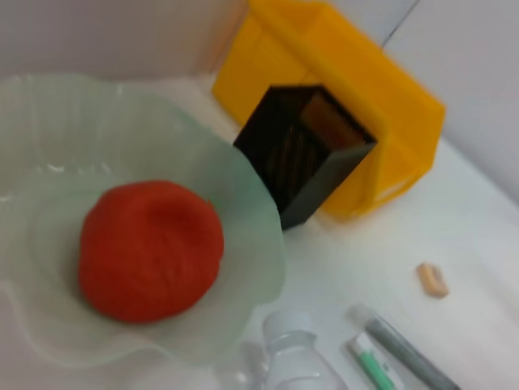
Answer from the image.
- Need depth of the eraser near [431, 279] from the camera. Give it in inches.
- 19.5 in
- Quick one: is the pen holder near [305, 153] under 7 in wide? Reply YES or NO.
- YES
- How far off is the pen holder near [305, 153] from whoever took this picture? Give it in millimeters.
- 364 mm
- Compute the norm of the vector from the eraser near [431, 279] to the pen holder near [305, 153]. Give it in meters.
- 0.224 m
